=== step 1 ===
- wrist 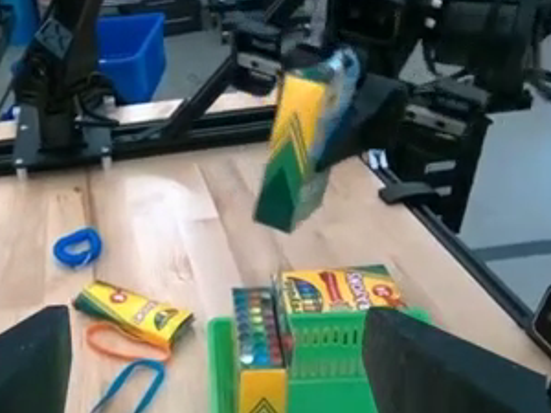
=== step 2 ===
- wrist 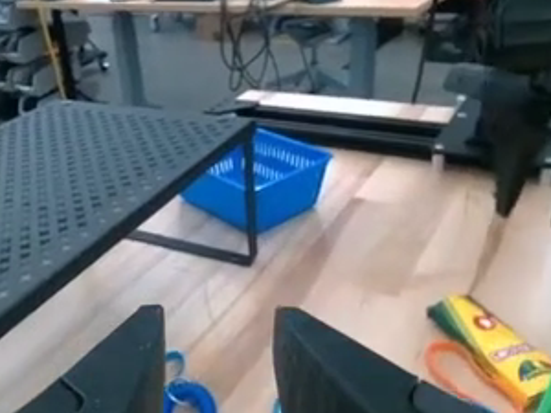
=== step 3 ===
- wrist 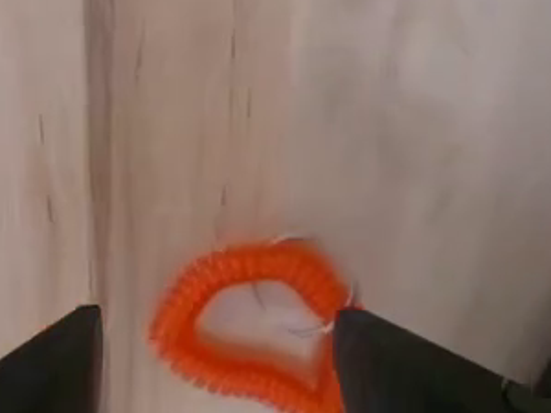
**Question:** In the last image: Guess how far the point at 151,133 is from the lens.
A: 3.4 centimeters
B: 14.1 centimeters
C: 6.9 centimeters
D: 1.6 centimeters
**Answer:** B

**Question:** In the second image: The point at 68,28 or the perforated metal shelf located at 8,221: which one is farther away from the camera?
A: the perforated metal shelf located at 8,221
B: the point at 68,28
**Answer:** B

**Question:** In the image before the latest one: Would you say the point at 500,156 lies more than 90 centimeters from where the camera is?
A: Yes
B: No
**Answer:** B

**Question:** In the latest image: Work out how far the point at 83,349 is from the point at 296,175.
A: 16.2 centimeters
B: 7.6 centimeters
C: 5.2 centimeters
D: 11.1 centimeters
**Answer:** B

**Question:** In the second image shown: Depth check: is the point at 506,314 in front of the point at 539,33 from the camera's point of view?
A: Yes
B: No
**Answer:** A

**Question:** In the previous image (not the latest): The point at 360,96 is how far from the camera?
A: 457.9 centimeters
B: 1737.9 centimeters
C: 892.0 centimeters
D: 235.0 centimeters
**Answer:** D

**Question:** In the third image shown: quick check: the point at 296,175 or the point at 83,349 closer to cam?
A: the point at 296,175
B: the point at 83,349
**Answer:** B

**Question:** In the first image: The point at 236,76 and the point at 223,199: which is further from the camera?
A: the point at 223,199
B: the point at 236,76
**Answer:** A

